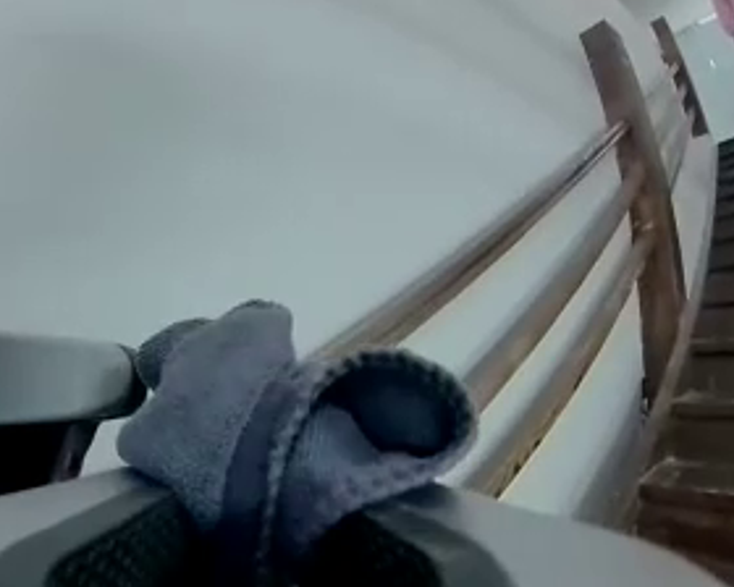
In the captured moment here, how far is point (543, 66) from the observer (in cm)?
115.6

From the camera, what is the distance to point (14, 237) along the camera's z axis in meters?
0.35

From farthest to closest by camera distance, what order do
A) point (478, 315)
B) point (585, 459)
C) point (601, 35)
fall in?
point (601, 35), point (585, 459), point (478, 315)

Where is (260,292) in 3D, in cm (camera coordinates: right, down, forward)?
(-14.5, -0.1, 53.3)

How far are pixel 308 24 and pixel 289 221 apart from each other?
0.40m

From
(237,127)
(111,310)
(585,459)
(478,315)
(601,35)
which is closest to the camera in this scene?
(111,310)

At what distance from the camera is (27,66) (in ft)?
1.19

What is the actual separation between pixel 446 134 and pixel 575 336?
0.57m

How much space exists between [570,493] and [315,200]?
38.44 inches

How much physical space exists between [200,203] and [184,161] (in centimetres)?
6.6

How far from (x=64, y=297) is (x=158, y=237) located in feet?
0.47

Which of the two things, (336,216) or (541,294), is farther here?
(541,294)

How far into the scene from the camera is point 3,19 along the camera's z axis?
340 millimetres

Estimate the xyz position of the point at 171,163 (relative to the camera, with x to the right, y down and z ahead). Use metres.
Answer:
(-0.262, -0.180, 0.478)

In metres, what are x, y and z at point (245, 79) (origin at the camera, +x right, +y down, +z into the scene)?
(-0.182, -0.342, 0.557)

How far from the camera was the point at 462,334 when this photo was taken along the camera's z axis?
746 mm

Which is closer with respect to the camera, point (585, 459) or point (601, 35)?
point (585, 459)

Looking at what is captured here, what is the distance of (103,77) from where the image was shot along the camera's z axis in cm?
42.8

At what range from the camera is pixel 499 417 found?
77.7 centimetres

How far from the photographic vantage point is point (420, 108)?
0.78 meters

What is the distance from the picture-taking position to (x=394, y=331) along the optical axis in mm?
541

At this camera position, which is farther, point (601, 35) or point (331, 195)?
point (601, 35)

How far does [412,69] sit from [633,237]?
37.51 inches
